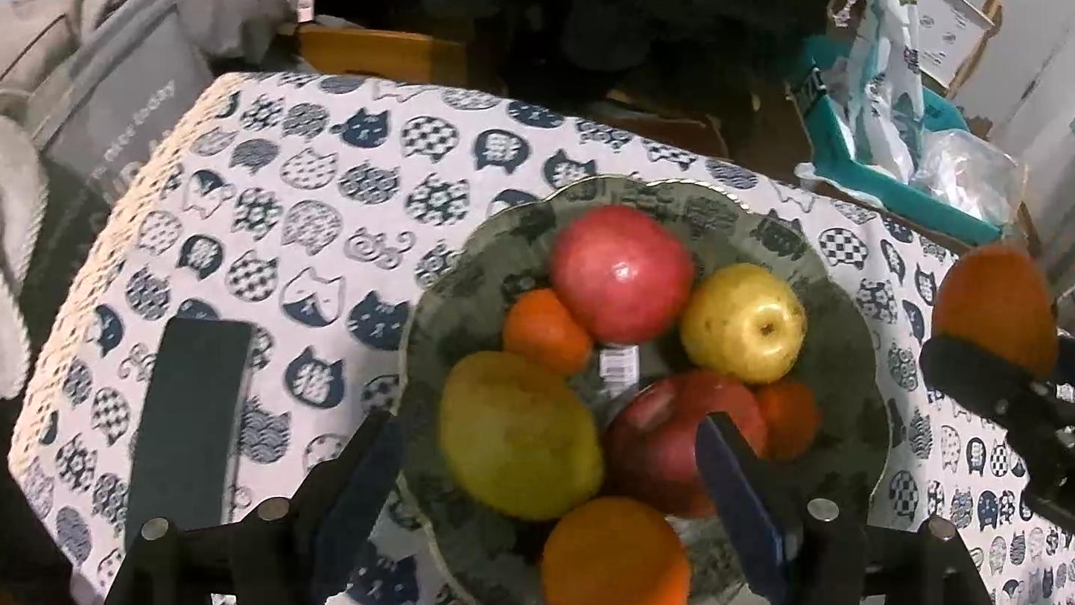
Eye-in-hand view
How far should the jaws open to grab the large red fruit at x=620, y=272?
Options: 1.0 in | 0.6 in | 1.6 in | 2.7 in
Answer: 2.7 in
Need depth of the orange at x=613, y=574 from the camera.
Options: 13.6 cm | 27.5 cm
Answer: 13.6 cm
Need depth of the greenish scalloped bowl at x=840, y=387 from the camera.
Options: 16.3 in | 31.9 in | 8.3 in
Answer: 8.3 in
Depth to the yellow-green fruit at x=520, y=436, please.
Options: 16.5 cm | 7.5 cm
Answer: 16.5 cm
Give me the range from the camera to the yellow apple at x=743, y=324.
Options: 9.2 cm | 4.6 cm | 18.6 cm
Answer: 18.6 cm
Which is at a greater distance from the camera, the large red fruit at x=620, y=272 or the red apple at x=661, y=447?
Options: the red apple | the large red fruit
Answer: the large red fruit
